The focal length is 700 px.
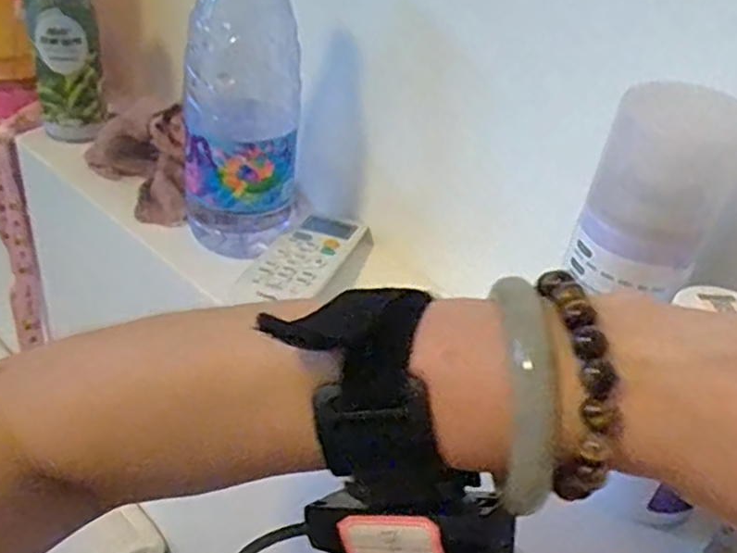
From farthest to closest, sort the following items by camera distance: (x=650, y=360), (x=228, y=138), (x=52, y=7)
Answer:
(x=52, y=7) → (x=228, y=138) → (x=650, y=360)

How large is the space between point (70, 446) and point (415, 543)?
11.8 centimetres

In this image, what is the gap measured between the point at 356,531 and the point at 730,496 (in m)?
0.114

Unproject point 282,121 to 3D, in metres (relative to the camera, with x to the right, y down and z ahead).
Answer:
(-0.053, -0.095, 0.440)

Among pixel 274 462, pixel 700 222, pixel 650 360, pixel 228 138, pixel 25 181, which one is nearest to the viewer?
pixel 650 360

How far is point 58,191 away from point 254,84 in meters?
0.231

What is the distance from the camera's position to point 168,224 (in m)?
0.488

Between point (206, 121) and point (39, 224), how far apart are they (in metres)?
0.255

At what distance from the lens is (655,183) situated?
0.970 ft

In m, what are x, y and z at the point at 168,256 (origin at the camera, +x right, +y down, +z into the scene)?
(-0.146, -0.014, 0.506)

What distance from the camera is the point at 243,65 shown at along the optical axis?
0.415 m

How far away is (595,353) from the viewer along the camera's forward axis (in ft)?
0.620

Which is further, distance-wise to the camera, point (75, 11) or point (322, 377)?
point (75, 11)

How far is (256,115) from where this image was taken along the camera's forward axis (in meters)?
0.431

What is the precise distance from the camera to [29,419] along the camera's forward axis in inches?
9.02

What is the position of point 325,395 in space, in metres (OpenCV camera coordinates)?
(-0.013, 0.037, 0.212)

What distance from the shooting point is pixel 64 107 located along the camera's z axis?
56.5 cm

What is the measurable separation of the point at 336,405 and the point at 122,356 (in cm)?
8.1

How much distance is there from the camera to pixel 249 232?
1.546 feet

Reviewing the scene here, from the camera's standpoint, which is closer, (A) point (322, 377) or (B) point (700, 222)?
(A) point (322, 377)

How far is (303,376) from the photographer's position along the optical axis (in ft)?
0.694

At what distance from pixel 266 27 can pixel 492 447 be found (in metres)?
0.301
